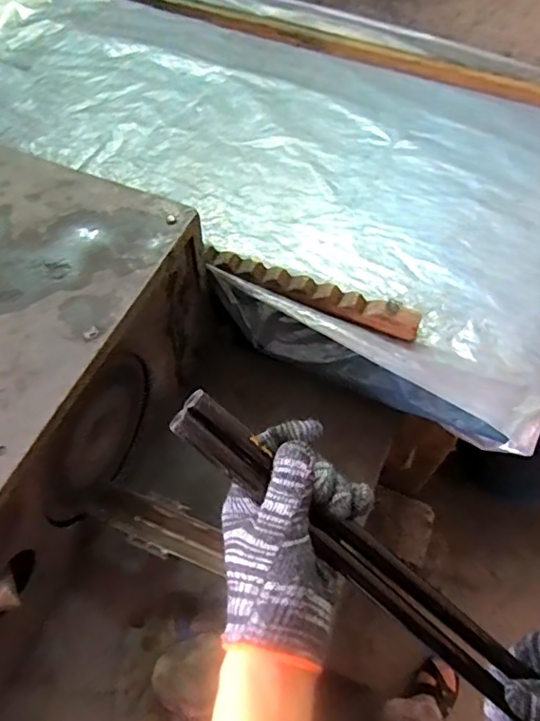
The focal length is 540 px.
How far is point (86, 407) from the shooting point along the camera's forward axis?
0.484m

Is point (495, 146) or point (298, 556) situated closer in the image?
point (298, 556)

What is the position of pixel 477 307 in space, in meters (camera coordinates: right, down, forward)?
(0.230, -0.058, 0.599)

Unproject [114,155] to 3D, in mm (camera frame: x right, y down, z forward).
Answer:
(-202, -266, 702)

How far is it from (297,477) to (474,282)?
397 mm

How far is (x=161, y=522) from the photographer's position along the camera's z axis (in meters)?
0.529

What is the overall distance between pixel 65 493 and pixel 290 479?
0.814 ft

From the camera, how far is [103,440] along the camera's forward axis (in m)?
0.523

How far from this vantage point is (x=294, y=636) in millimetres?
308

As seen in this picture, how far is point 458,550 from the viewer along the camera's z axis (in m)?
1.308

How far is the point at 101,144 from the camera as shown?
712 mm

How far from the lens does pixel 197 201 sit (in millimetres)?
668

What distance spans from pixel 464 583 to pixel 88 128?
122.6 cm

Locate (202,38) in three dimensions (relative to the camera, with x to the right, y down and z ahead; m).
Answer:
(-0.106, -0.500, 0.840)

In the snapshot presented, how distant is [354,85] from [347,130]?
0.114 meters

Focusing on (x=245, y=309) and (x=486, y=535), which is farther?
(x=486, y=535)

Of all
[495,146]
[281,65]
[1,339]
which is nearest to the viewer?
[1,339]

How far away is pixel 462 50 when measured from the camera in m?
0.804

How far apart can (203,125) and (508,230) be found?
416mm

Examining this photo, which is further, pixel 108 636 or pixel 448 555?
pixel 448 555

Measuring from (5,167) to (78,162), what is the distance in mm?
172

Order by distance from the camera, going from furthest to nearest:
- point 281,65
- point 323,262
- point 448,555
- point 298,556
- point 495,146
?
point 448,555 > point 281,65 > point 495,146 > point 323,262 > point 298,556

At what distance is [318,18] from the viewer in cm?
84.1
